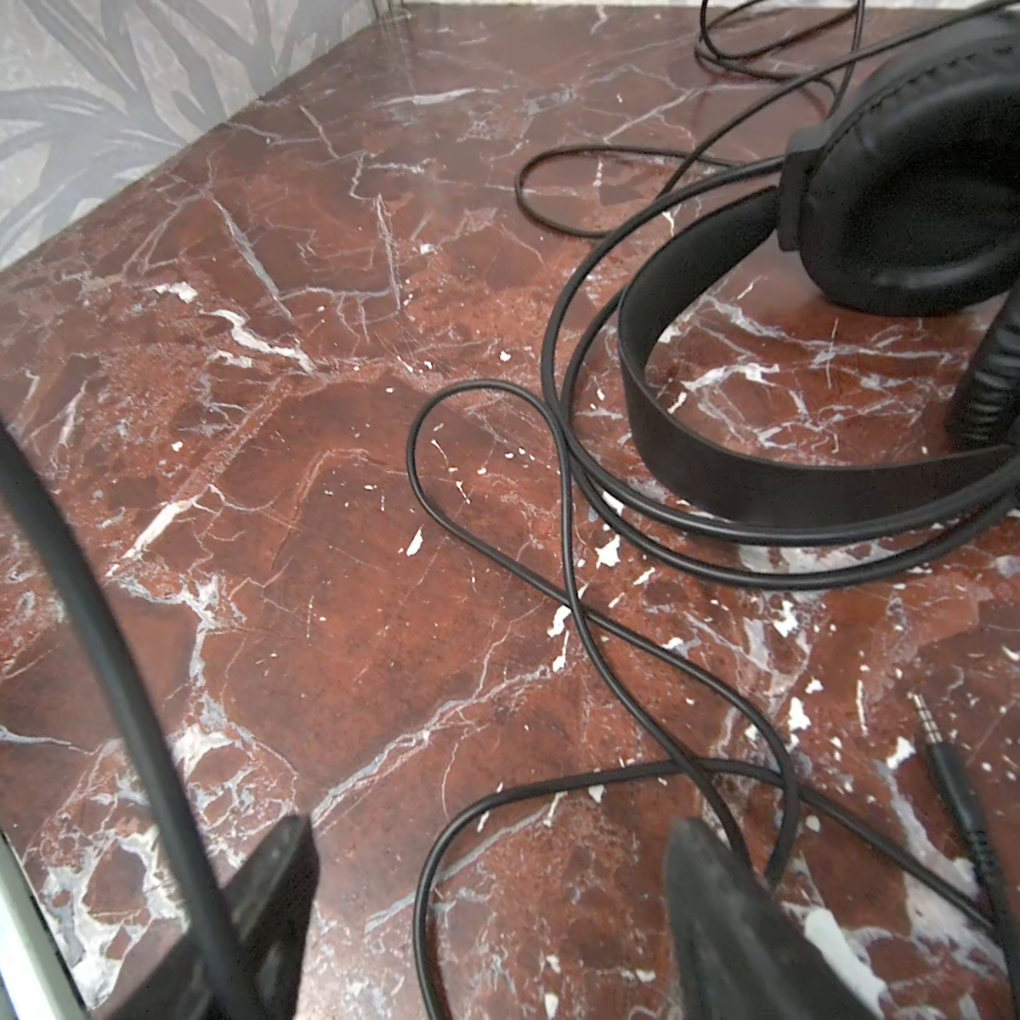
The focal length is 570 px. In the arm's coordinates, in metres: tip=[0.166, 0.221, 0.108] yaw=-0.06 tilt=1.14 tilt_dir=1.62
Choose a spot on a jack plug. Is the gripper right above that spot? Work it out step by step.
Jack plug: at (951, 767)
Going straight down, the gripper lands at: (550, 906)
Offset right in the picture ≈ 0.117 m
Offset up in the picture ≈ 0.027 m
Picture right, in the arm's axes = (cos(yaw), sin(yaw)) = (cos(-0.06), sin(-0.06)) = (0.998, -0.060)
Picture up, in the arm's axes = (-sin(yaw), cos(yaw)) = (0.060, 0.998)
Move = offset right × picture right + offset up × picture up = 0.117 × (0.998, -0.060) + 0.027 × (0.060, 0.998) = (0.118, 0.020) m
Target = tip + move = (0.166, 0.221) + (0.118, 0.020) = (0.284, 0.241) m
Length of the move = √(0.118² + 0.020²) = 0.120 m
Lined up (within 0.02 m)? 0.120 ≥ 0.02, so no
